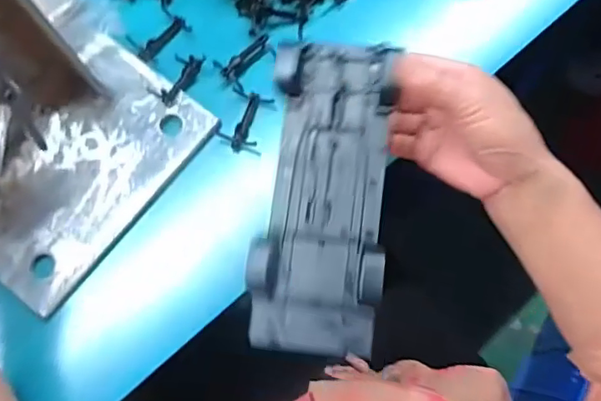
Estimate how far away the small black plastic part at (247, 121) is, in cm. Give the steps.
Edge pixels: (257, 93), (233, 151)
True span: about 5.0 cm
Apparent span = sqrt((257 - 233)^2 + (151 - 93)^2) = 63 px
Focal length: about 540 px
Distance = focal length * true span / apparent span = 540 * 5.0 / 63 = 42.9 cm
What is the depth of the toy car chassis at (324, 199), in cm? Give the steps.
Edge pixels: (334, 45), (308, 353)
True span: about 19.0 cm
Apparent span = sqrt((334 - 308)^2 + (353 - 45)^2) = 309 px
Distance = focal length * true span / apparent span = 540 * 19.0 / 309 = 33.2 cm
